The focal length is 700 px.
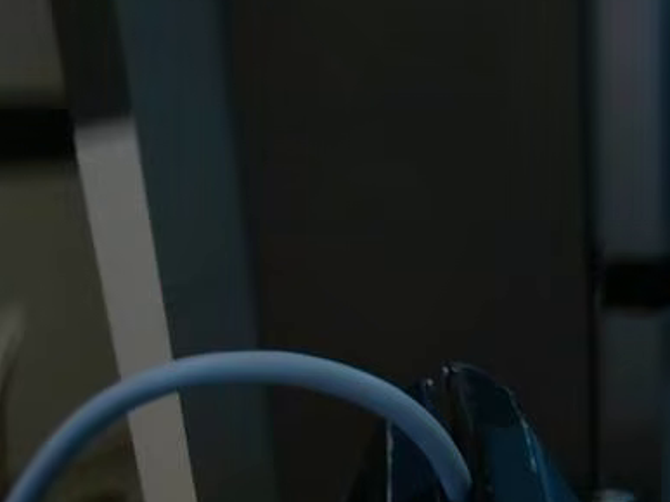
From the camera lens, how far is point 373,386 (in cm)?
8.3

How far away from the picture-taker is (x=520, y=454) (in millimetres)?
77

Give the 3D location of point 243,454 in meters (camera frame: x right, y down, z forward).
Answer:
(-0.119, 0.265, 0.914)

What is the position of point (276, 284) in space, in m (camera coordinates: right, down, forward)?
(-0.071, 0.042, 0.870)

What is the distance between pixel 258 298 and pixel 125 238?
0.574ft

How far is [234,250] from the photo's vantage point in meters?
0.926

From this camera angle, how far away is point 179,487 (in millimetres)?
857

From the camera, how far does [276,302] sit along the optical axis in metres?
0.870

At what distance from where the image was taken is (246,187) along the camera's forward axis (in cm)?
90.0

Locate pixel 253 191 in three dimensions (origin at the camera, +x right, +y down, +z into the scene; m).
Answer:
(-0.099, -0.073, 0.892)

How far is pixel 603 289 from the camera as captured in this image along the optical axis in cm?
56.7

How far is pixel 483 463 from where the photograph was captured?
7.5 cm

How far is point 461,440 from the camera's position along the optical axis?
8.1 centimetres
